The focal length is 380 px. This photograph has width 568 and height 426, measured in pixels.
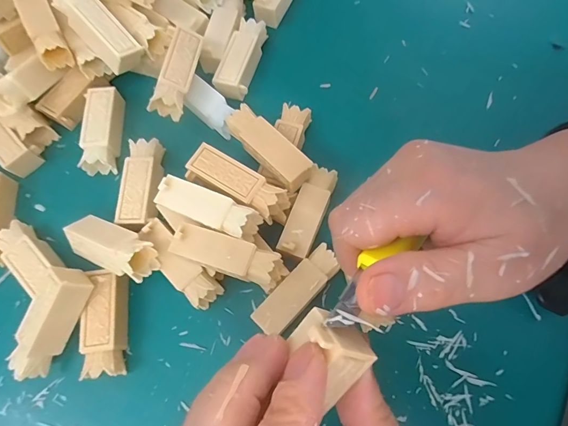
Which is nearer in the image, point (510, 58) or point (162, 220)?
point (162, 220)

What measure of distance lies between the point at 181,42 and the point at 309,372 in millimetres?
234

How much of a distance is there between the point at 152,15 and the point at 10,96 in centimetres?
11.4

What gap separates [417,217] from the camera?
13.9cm

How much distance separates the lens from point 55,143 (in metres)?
0.293

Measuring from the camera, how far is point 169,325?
243 millimetres

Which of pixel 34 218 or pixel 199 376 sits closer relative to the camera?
pixel 199 376

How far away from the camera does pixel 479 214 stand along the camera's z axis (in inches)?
5.25

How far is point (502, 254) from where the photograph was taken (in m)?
0.131

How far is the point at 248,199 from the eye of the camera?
0.745 feet

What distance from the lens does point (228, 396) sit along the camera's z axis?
110mm

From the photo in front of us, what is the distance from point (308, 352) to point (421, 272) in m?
0.047

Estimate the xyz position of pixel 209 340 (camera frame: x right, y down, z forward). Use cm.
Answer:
(-4.5, 7.9, 23.8)

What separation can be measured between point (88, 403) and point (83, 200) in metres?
0.132

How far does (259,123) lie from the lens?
0.242 m

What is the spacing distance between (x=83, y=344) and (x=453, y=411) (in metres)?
0.215

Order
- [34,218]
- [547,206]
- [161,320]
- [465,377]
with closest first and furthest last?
[547,206] < [465,377] < [161,320] < [34,218]

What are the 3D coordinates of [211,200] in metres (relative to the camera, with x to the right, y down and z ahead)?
(-0.041, -0.007, 0.222)

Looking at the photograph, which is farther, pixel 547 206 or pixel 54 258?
pixel 54 258

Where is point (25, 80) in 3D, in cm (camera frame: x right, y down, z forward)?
(-17.1, -8.8, 26.5)

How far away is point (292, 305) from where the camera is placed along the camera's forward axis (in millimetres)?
218

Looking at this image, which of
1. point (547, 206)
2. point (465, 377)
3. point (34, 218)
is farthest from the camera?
point (34, 218)

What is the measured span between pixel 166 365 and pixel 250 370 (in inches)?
5.58
